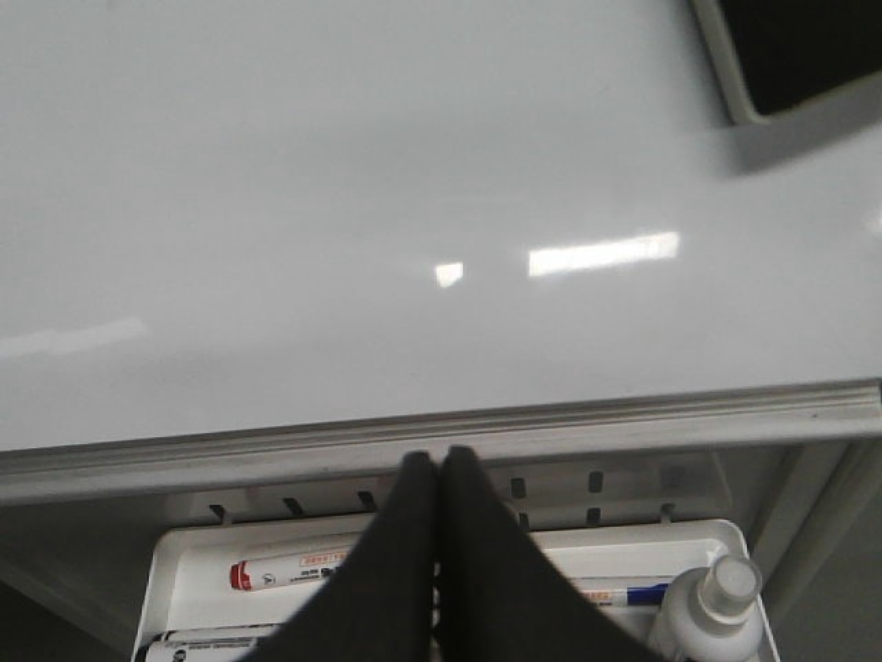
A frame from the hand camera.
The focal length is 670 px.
**my fingertips and the white marker located at x=292, y=568, less than 20 cm apart?**
no

